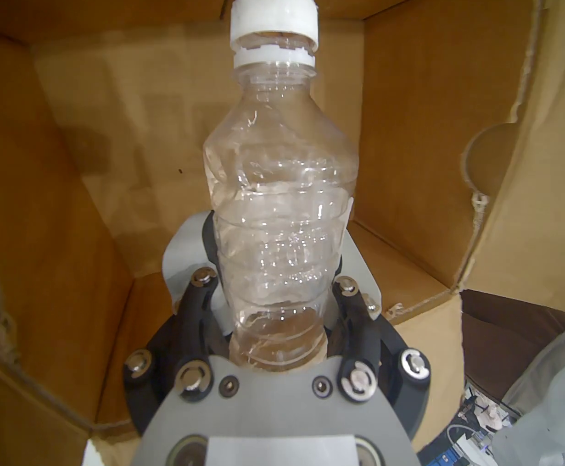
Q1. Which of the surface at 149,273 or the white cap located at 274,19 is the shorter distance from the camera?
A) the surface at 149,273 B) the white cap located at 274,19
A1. B

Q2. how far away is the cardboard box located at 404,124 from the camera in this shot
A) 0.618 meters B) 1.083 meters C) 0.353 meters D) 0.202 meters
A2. D

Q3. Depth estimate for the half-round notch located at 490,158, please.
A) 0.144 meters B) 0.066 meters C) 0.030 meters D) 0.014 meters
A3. A

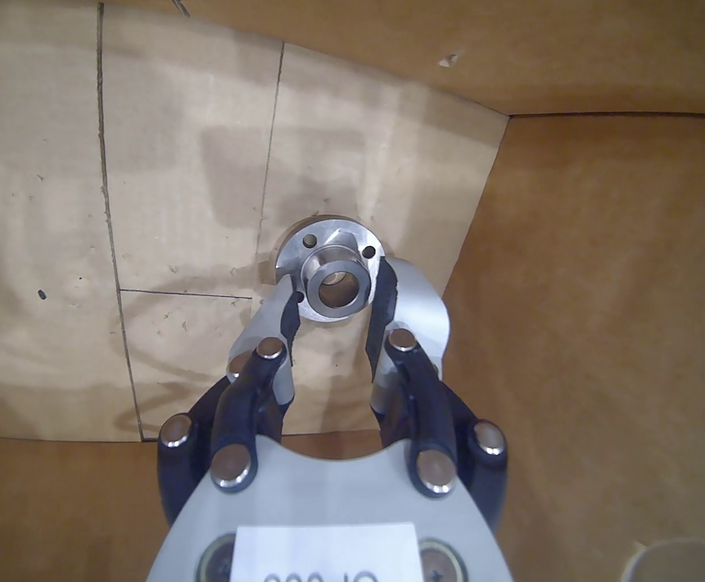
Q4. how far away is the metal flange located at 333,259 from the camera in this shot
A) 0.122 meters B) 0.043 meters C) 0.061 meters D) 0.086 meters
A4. A

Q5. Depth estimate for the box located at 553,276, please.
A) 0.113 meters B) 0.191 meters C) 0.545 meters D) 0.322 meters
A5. A

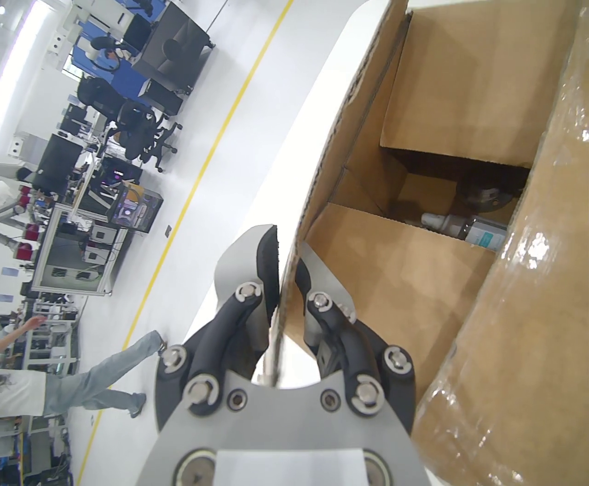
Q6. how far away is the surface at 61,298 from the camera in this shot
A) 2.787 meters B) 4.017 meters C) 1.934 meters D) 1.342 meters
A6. B

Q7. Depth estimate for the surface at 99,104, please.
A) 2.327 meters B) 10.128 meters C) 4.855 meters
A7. A

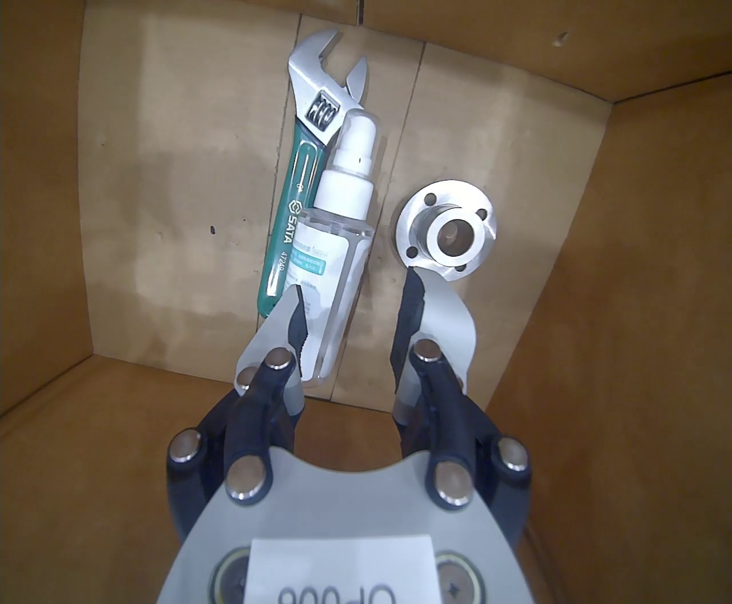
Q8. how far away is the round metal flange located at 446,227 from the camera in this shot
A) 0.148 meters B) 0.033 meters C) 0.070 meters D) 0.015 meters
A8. A

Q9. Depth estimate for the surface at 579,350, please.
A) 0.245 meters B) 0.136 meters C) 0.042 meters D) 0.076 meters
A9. B

